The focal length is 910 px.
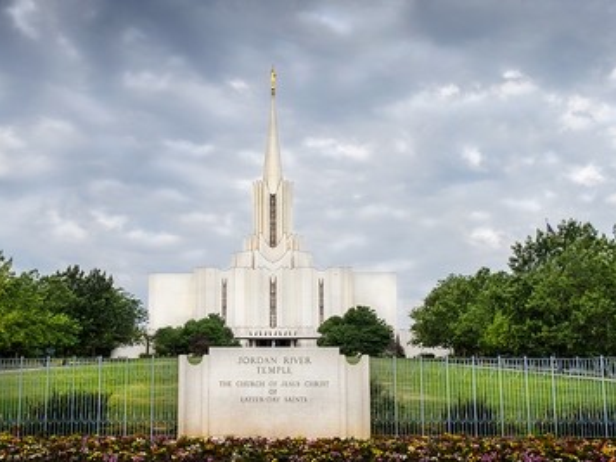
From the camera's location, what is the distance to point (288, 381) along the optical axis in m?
18.0

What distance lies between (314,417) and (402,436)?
1.75 meters

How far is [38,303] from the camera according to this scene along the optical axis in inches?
1913

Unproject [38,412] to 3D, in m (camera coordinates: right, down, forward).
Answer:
(-5.69, 3.84, 19.01)

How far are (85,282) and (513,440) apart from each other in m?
58.4

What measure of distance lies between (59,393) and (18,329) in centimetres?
2396

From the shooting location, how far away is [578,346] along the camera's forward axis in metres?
39.7

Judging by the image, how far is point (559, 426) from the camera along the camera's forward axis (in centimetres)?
1864

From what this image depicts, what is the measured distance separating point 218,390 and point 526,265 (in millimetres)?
54072

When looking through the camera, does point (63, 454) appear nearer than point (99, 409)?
Yes

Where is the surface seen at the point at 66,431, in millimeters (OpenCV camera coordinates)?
(-4944, 4108, 18441)

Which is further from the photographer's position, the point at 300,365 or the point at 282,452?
the point at 300,365

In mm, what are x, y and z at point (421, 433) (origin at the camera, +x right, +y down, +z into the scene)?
(2291, 4109, 18576)

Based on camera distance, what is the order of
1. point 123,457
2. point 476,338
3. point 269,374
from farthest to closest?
point 476,338 > point 269,374 > point 123,457

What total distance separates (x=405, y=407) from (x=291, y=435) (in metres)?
2.78

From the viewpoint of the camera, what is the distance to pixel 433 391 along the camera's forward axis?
19797 millimetres

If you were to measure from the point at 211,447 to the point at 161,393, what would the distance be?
4.16 metres

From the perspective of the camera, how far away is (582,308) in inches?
1456

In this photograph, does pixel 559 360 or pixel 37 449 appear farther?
pixel 559 360

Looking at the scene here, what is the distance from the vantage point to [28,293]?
47.7 m

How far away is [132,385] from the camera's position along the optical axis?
20.5 meters

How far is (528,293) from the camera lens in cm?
4525

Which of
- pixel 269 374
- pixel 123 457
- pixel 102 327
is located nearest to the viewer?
pixel 123 457
